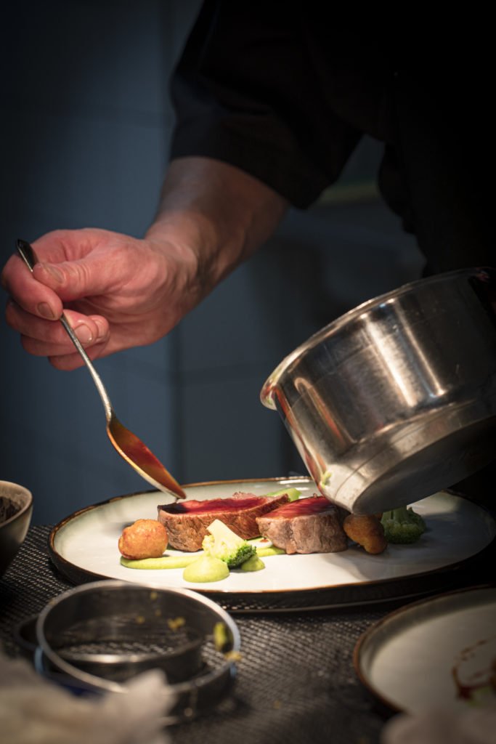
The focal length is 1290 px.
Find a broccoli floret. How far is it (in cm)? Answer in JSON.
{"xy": [226, 545], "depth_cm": 75.8}
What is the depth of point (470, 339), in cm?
73.4
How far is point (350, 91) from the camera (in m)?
1.091
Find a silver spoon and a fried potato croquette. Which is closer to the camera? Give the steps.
Silver spoon: at (113, 423), depth ≈ 88.0 cm
Fried potato croquette: at (144, 539), depth ≈ 77.3 cm
Comparison: 77.3 < 88.0
Answer: fried potato croquette
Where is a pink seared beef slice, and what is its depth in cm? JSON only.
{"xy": [210, 509], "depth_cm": 82.9}
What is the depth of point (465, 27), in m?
1.028
